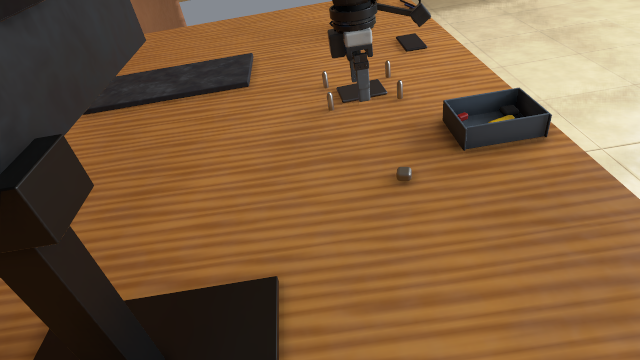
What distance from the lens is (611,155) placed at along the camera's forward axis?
81.84 inches

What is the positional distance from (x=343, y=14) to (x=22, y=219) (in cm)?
44.6

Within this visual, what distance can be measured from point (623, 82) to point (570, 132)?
0.772 metres

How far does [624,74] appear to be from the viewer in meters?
2.729

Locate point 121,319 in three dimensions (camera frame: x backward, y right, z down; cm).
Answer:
(-45.9, -22.8, 16.0)

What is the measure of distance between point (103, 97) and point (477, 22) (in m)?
3.707

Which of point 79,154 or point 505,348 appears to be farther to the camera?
point 79,154

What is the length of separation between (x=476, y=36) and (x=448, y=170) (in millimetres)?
3362

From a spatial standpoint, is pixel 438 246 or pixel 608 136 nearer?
pixel 438 246

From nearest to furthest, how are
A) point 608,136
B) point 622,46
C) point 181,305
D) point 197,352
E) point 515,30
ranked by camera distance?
1. point 197,352
2. point 181,305
3. point 608,136
4. point 622,46
5. point 515,30

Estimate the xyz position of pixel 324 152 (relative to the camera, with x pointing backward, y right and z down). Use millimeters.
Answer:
(-931, 10, -64)

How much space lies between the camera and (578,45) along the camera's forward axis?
10.516 feet

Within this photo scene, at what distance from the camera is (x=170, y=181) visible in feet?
3.044

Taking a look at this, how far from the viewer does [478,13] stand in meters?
4.187

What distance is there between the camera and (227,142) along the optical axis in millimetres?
1035

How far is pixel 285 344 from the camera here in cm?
55.7

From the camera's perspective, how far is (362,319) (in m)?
0.570

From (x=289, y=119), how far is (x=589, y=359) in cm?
82.3

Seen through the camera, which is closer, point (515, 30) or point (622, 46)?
point (622, 46)

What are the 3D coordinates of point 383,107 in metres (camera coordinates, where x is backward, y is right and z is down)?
(-1.064, 0.169, -0.193)

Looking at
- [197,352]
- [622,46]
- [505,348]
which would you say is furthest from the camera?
[622,46]

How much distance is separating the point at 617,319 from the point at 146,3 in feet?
14.600

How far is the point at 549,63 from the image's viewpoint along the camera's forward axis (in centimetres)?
302.5
